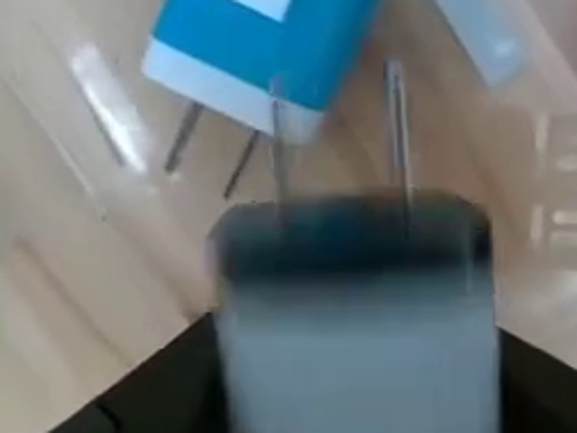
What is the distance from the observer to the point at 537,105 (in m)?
0.149

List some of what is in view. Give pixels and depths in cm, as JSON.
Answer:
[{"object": "grey plug", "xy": [356, 361], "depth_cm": 7.6}]

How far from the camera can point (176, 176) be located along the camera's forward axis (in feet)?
0.534

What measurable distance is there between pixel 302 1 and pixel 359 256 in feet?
0.181

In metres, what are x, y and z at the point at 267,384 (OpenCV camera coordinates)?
(-0.002, 0.017, 0.077)

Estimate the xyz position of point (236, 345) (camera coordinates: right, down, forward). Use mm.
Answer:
(-6, 13, 77)

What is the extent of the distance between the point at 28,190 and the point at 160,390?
0.347ft

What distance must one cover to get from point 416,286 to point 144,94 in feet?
0.333

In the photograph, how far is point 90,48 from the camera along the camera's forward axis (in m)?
0.159

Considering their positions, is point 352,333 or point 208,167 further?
point 208,167

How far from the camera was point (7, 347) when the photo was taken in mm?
179

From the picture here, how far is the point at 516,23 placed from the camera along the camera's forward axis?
0.146m

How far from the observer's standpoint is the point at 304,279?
7.6 cm

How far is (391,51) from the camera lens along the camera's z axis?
0.151 metres

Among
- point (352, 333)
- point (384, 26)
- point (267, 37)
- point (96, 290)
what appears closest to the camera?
point (352, 333)

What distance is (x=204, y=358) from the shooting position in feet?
0.283

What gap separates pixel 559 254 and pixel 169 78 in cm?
8.9

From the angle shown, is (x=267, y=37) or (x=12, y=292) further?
(x=12, y=292)
